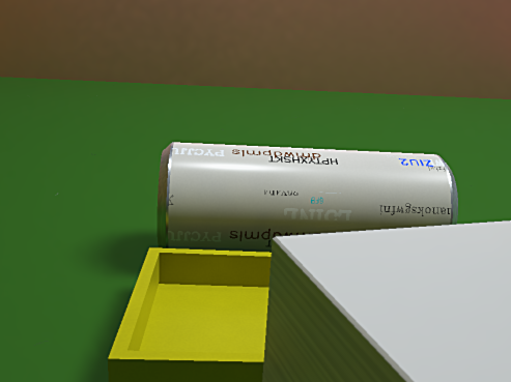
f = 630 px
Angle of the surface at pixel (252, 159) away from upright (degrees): 64
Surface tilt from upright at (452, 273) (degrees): 90
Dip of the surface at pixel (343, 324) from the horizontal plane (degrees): 90
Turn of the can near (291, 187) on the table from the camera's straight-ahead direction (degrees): 86
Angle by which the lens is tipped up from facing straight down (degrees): 73
